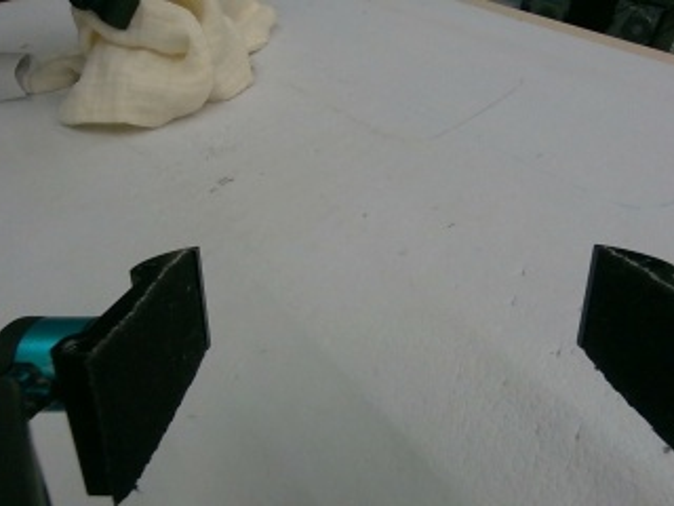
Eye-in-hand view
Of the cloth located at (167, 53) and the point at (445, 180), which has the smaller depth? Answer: The point at (445, 180).
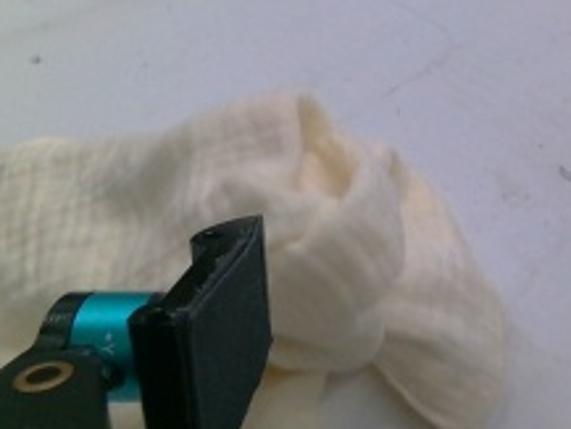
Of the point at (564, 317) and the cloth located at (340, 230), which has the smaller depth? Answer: The cloth located at (340, 230).
